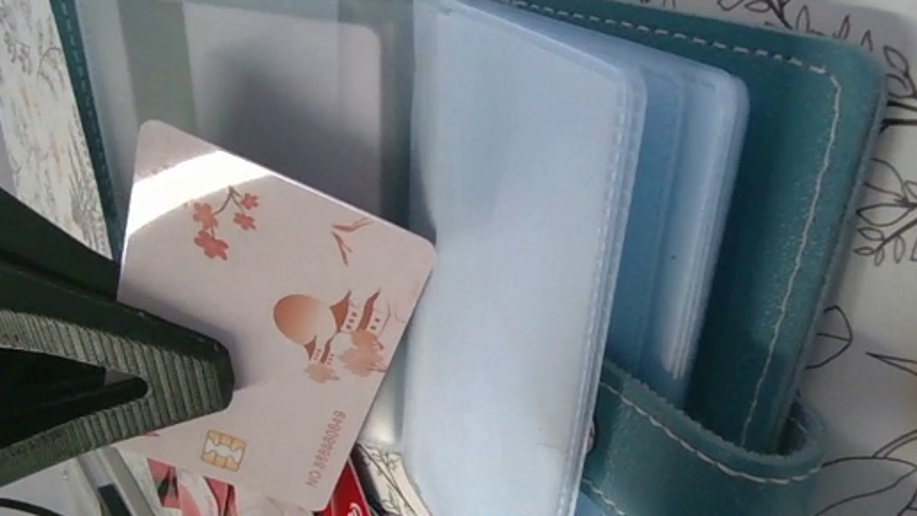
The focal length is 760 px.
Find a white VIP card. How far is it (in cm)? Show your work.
Pixel: (259, 261)
Endpoints: (120, 275), (376, 388)
Apparent span = √((376 - 120)² + (388 - 275)²) = 280 px
Physical span ≈ 5.3 cm
Distance = focal length × physical span / apparent span = 760 × 5.3 / 280 = 14.4 cm
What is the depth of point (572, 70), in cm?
8.9
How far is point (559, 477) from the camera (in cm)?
10.7
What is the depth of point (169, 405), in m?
0.15
